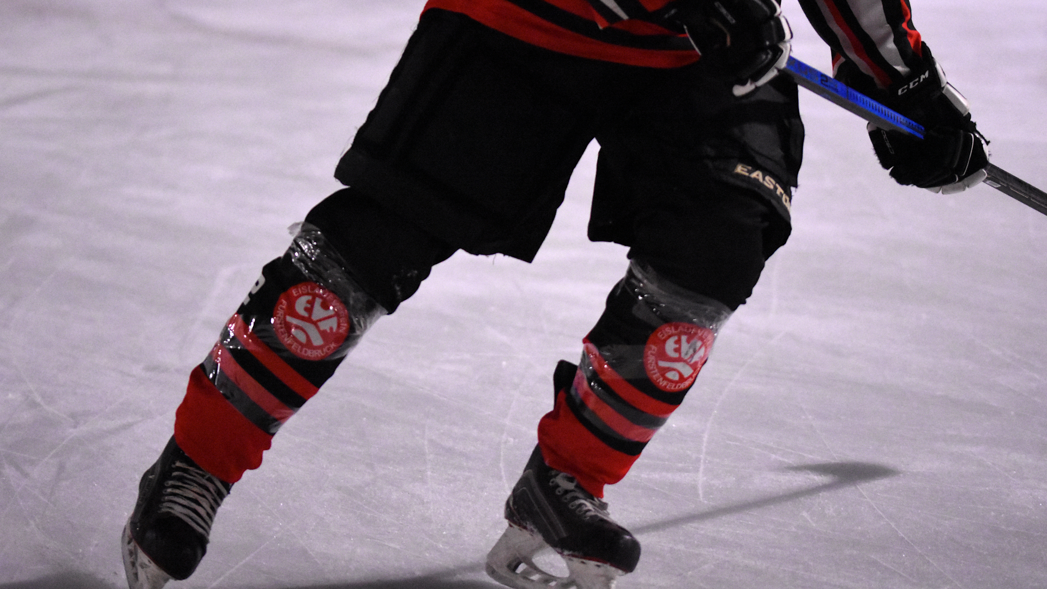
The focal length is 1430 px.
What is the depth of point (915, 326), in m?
3.169
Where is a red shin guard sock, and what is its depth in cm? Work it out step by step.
Pixel: (628, 376)
Edge pixels: (567, 473), (683, 290)
Size in the image = √((683 - 567)² + (473 - 290)²) = 217 px
Real size ≈ 31.8 cm
Distance from the camera = focal length · real size / size in the image = 1430 · 31.8 / 217 = 209.6 cm
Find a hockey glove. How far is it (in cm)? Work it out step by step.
Pixel: (942, 132)
Edge pixels: (848, 63), (964, 188)
Size in the image = √((964 - 848)² + (188 - 63)²) = 171 px
Real size ≈ 29.2 cm
Distance from the camera = focal length · real size / size in the image = 1430 · 29.2 / 171 = 244.2 cm
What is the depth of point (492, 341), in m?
2.972
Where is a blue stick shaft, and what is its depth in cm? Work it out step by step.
Pixel: (850, 98)
Edge pixels: (785, 65), (922, 136)
Size in the image = √((922 - 785)² + (136 - 65)²) = 154 px
Real size ≈ 24.7 cm
Distance from the camera = focal length · real size / size in the image = 1430 · 24.7 / 154 = 229.4 cm
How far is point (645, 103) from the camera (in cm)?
210.0
